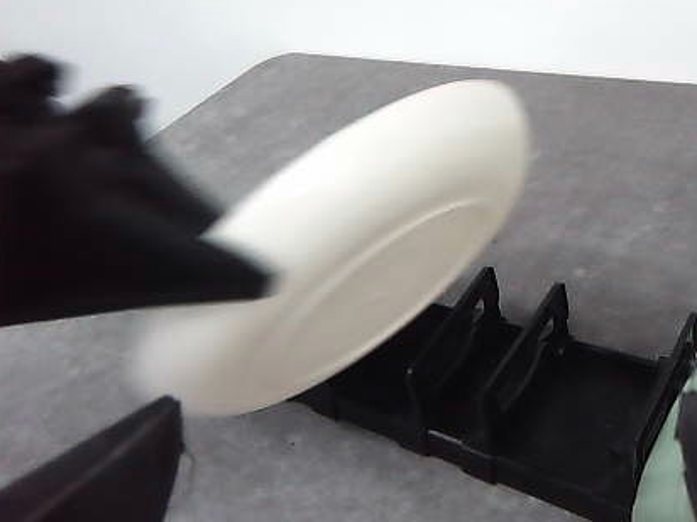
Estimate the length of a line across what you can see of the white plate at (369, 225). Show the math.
Actual size ~ 19.6 cm
Edge pixels: (146, 394), (524, 111)
Size in pixels = sqrt((524 - 146)**2 + (394 - 111)**2) = 472 px
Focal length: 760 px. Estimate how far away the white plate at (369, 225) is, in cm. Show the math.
Depth = focal length * actual size / size in pixels = 760 * 19.6 / 472 = 31.6 cm
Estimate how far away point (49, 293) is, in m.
0.253
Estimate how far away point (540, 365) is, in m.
0.522
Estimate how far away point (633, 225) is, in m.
0.635
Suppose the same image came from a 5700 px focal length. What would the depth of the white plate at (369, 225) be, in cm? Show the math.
Depth = focal length * actual size / size in pixels = 5700 * 19.6 / 472 = 236.7 cm
